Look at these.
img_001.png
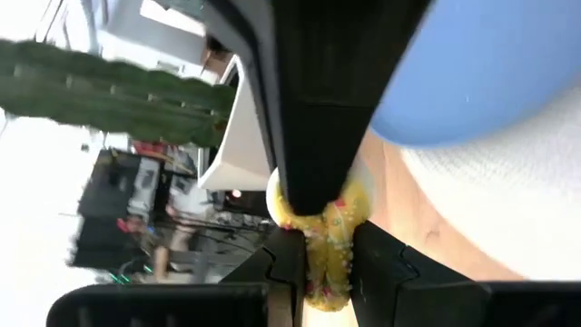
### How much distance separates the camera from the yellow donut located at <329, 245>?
The scene depth at the yellow donut located at <329, 245> is 3.3in.

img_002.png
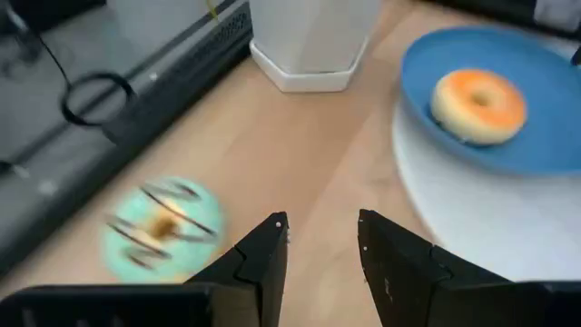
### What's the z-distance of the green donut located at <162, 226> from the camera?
The scene depth at the green donut located at <162, 226> is 8.1in.

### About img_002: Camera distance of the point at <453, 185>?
The distance from the camera to the point at <453, 185> is 10.0in.

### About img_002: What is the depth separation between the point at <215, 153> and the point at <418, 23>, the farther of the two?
The point at <418, 23> is more remote from the camera than the point at <215, 153> by 4.7in.

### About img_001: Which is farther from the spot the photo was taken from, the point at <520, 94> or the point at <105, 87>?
Looking at the point at <520, 94> and the point at <105, 87>, the one further back is the point at <105, 87>.

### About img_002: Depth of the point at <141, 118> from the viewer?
The depth of the point at <141, 118> is 10.7in.

